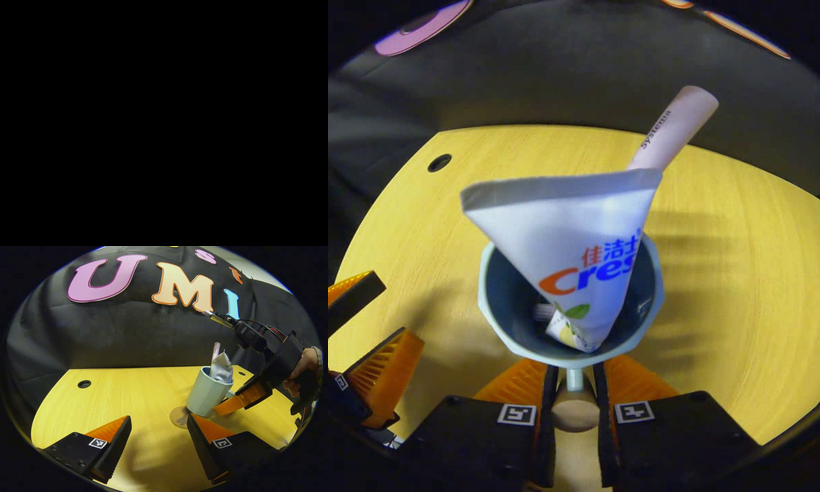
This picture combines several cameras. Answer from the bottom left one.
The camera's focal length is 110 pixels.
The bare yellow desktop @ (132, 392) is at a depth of 12.4 inches.
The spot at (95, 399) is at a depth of 9.8 inches.
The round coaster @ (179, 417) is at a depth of 9.7 inches.
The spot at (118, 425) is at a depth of 4.1 inches.
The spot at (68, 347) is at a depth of 12.5 inches.
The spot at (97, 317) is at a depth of 12.4 inches.
